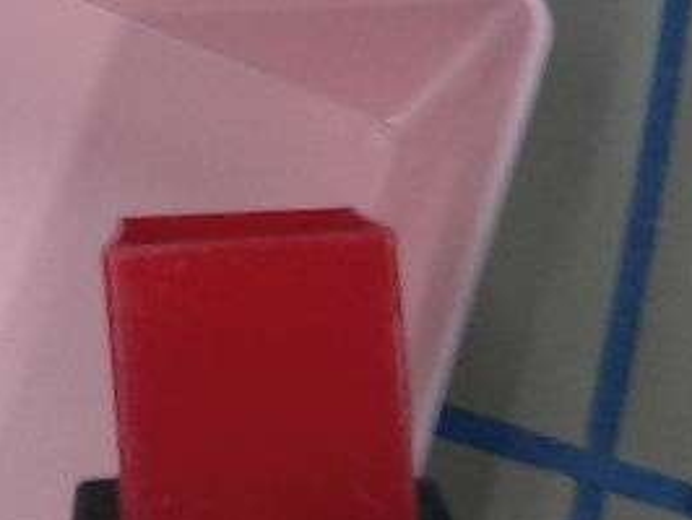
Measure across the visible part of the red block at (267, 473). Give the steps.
Real size: about 3.2 cm
Opposite edges: (122, 483), (413, 464)
Size in pixels = sqrt((413 - 122)^2 + (483 - 464)^2) = 292 px
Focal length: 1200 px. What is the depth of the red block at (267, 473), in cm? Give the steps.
Depth = focal length * real size / size in pixels = 1200 * 3.2 / 292 = 13.2 cm
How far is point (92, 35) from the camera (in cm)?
38.2
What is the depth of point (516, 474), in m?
0.357
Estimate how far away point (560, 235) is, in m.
0.380
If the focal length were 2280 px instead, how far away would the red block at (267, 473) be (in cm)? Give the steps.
Depth = focal length * real size / size in pixels = 2280 * 3.2 / 292 = 25.0 cm
